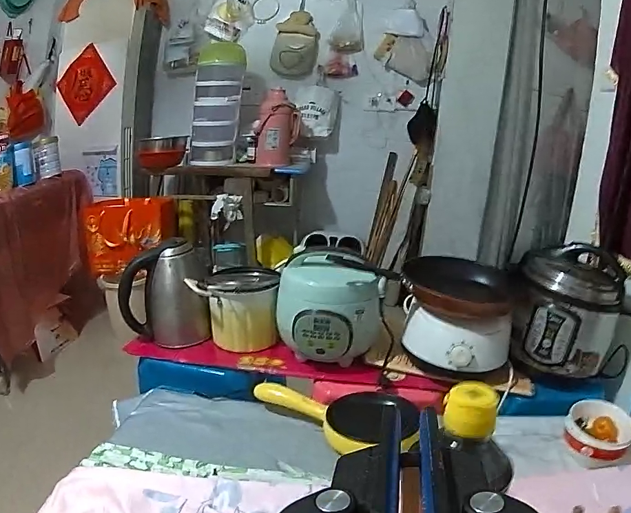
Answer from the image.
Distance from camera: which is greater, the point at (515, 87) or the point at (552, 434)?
The point at (515, 87)
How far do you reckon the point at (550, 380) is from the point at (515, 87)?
168.0 cm
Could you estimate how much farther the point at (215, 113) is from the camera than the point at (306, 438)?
130.2 cm
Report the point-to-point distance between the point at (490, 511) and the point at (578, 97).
243.6 cm
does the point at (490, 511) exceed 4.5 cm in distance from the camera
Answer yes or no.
Yes
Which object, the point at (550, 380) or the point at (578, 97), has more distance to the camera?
The point at (578, 97)
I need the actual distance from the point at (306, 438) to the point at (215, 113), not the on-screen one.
168.4 cm
